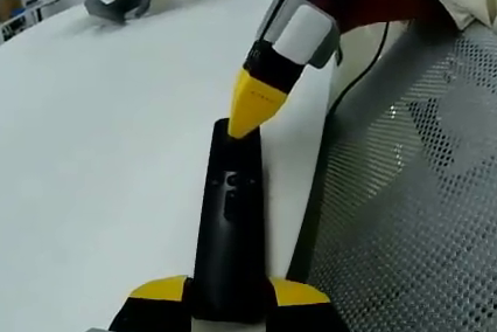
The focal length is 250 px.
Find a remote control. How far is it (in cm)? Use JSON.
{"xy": [228, 227], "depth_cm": 12.5}
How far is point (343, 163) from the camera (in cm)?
17.6
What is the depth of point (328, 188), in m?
0.177
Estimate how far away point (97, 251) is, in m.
0.133
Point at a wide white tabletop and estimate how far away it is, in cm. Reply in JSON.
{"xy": [56, 159], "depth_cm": 18.6}
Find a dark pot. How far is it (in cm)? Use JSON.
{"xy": [120, 0], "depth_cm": 48.1}
